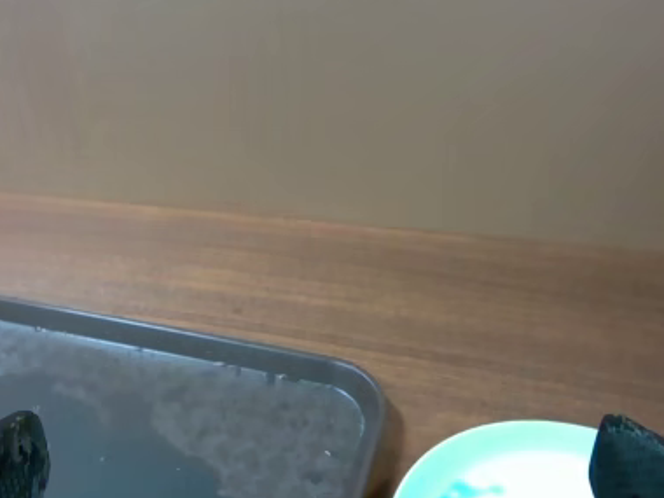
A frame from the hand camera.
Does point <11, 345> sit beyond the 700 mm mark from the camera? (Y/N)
N

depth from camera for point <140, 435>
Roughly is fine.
350 mm

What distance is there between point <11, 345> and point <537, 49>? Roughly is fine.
519 mm

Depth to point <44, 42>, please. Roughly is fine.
630 mm

